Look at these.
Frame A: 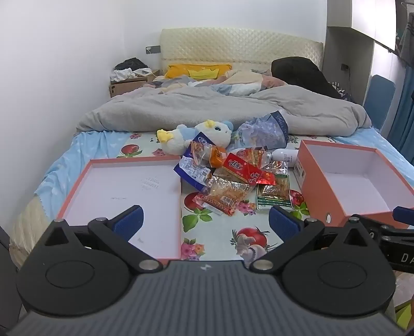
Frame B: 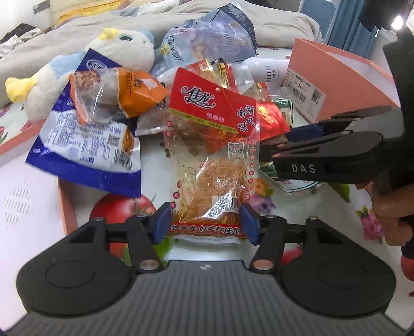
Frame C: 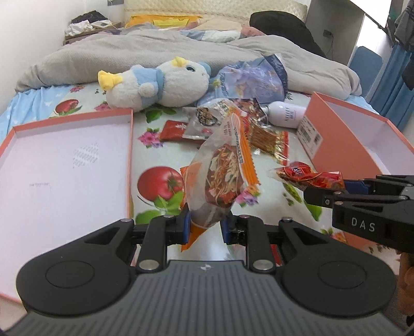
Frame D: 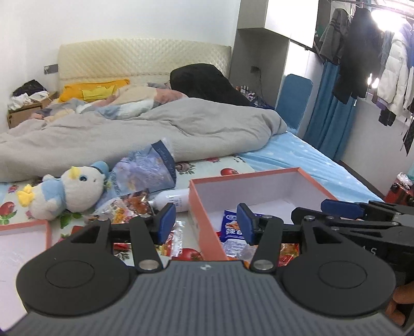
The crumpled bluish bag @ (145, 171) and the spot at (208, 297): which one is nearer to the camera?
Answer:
the spot at (208, 297)
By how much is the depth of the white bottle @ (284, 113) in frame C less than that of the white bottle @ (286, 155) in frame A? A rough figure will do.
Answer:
18 centimeters
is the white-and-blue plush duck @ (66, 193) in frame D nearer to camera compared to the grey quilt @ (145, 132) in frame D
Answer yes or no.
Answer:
yes
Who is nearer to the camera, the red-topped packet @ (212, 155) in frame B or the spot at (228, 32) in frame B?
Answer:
the red-topped packet @ (212, 155) in frame B
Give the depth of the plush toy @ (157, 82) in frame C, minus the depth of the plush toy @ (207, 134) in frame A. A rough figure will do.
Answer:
-25 centimeters
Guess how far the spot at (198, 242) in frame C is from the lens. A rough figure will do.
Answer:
roughly 22 centimeters
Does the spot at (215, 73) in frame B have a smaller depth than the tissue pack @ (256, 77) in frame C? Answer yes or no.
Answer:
yes
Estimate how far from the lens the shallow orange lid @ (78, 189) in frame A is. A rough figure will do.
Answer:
roughly 47 centimeters
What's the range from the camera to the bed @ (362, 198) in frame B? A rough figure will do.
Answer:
roughly 19 centimeters
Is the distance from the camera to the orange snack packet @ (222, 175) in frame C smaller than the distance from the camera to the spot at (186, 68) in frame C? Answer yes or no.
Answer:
yes
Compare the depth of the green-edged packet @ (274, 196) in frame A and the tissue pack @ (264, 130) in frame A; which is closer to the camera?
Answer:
the green-edged packet
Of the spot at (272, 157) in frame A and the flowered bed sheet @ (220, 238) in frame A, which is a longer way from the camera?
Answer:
the spot at (272, 157) in frame A
